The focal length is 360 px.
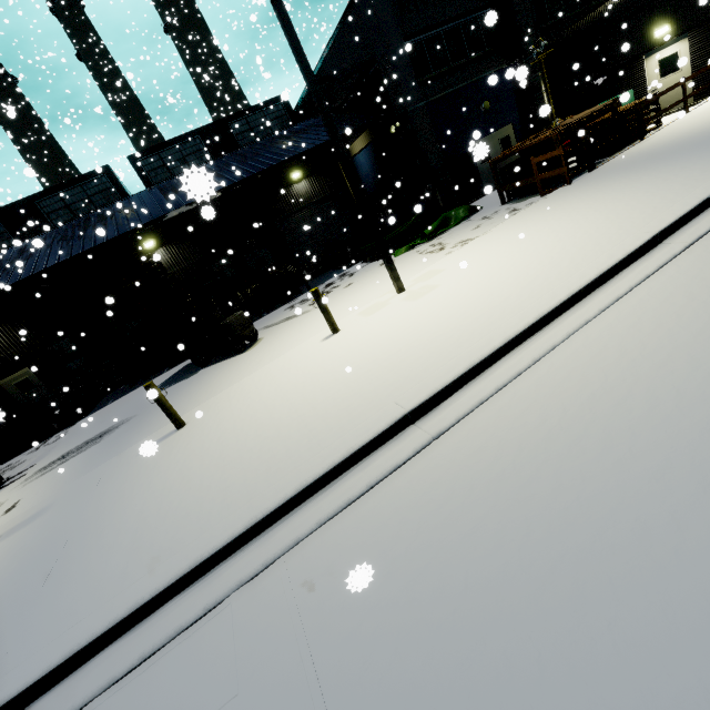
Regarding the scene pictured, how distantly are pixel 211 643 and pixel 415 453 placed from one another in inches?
101

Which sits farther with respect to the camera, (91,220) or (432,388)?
(91,220)

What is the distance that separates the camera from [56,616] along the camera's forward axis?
397 cm

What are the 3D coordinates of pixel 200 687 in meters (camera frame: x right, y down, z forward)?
(-1.22, 2.62, 2.80)

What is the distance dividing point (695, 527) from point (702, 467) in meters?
0.53

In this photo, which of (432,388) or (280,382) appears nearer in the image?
(432,388)

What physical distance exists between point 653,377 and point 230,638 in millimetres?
4562

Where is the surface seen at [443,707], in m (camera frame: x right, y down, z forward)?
(0.51, 2.04, 2.06)

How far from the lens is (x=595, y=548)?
7.89 ft

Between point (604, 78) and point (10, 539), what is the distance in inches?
1030

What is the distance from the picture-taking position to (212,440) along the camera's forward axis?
6277 millimetres

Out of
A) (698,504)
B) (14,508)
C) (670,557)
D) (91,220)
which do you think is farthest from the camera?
(91,220)

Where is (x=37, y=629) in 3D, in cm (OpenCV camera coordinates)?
(-351, 303, 392)

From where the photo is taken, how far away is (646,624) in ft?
6.49

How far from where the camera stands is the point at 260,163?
1677 cm

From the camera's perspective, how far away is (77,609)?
154 inches

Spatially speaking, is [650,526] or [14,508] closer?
[650,526]

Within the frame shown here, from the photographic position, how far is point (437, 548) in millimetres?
2918

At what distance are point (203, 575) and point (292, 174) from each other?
22.7 meters

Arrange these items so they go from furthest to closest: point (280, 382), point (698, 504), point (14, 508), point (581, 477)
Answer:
1. point (14, 508)
2. point (280, 382)
3. point (581, 477)
4. point (698, 504)

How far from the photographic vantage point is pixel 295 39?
7.15m

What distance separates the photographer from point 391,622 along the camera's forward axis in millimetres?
2580

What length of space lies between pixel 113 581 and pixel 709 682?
16.8 ft
